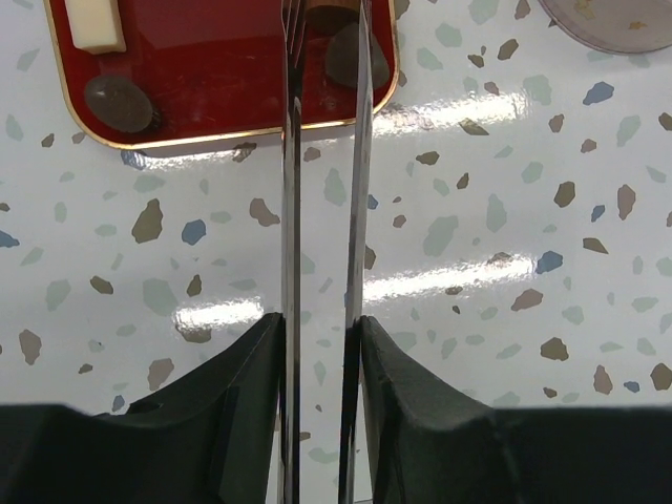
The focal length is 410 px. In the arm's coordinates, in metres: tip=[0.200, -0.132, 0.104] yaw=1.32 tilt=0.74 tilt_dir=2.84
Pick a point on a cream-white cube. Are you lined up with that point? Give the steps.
Cream-white cube: pixel (95, 20)
Where the gripper would land if lowered straight down: (318, 280)
Offset right in the image ≈ -0.109 m
Offset up in the image ≈ 0.132 m
Image right, in the arm's axes = (cos(yaw), sin(yaw)) = (cos(1.32), sin(1.32)) = (0.248, 0.969)
Image up, in the arm's axes = (-sin(yaw), cos(yaw)) = (-0.969, 0.248)
Move = offset right × image right + offset up × image up = -0.109 × (0.248, 0.969) + 0.132 × (-0.969, 0.248) = (-0.155, -0.073) m
Target = tip + move = (0.200, -0.132) + (-0.155, -0.073) = (0.045, -0.205) m
Distance to move = √((-0.155)² + (-0.073)²) = 0.171 m
Lined up (within 0.02 m)? 0.171 ≥ 0.02, so no
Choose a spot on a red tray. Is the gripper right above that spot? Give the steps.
Red tray: pixel (206, 57)
Where the gripper would land if lowered straight down: (318, 280)
Offset right in the image ≈ -0.060 m
Offset up in the image ≈ 0.123 m
Image right, in the arm's axes = (cos(yaw), sin(yaw)) = (cos(1.32), sin(1.32)) = (0.248, 0.969)
Image up, in the arm's axes = (-sin(yaw), cos(yaw)) = (-0.969, 0.248)
Move = offset right × image right + offset up × image up = -0.060 × (0.248, 0.969) + 0.123 × (-0.969, 0.248) = (-0.134, -0.028) m
Target = tip + move = (0.200, -0.132) + (-0.134, -0.028) = (0.066, -0.160) m
Distance to move = √((-0.134)² + (-0.028)²) = 0.137 m
Lined up (within 0.02 m)? 0.137 ≥ 0.02, so no
